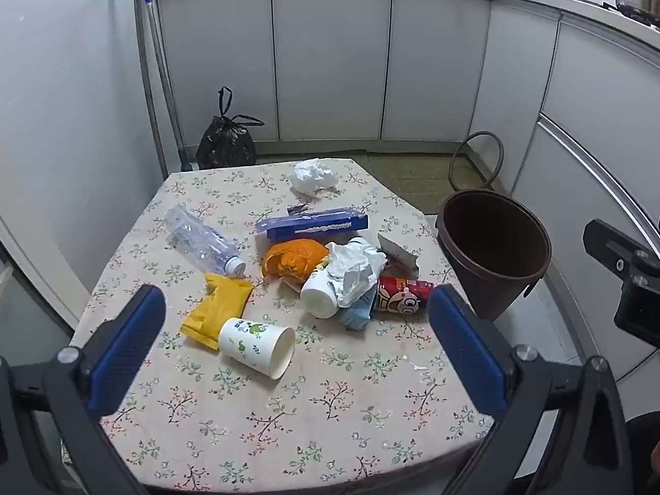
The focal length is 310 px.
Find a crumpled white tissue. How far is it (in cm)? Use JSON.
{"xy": [315, 176], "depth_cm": 60.2}
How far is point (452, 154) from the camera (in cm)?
124.1
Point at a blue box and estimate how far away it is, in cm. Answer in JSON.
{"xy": [311, 224], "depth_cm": 48.1}
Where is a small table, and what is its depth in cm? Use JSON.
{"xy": [288, 433], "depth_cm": 29.2}
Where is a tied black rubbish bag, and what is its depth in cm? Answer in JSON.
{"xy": [227, 139], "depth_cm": 98.3}
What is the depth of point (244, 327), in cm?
35.5
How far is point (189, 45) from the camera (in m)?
0.935
